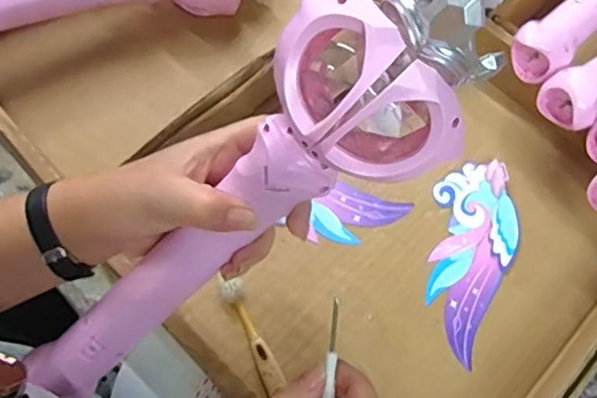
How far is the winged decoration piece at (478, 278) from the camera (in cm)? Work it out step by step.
Opposite edges: (479, 163), (466, 370)
Real span ≈ 17.2 cm
Apparent span = √((479 - 466)² + (370 - 163)²) = 207 px
Focal length ≈ 560 px
Depth = focal length · real span / apparent span = 560 · 17.2 / 207 = 46.5 cm
